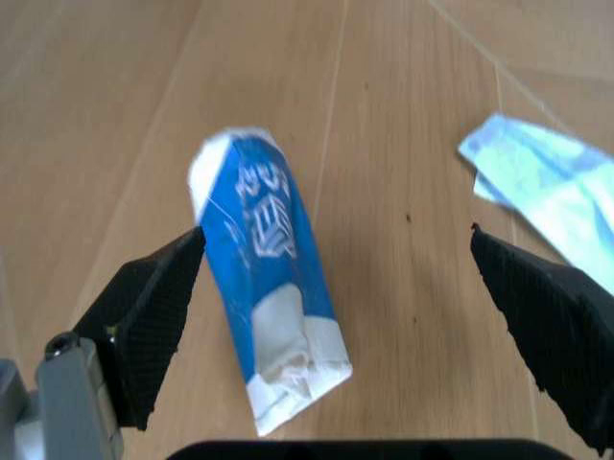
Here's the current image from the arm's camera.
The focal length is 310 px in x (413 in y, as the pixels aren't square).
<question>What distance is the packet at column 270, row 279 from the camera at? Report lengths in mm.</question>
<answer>That's 151 mm.</answer>
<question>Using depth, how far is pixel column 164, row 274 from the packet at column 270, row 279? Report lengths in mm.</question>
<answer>Around 68 mm, point to point.</answer>
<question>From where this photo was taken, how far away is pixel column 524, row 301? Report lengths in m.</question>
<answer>Its depth is about 0.091 m.</answer>
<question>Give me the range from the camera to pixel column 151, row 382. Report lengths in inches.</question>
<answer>Approximately 3.2 in.</answer>
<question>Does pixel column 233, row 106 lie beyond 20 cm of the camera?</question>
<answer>yes</answer>
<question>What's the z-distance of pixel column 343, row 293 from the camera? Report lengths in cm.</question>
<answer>Looks like 21.7 cm.</answer>
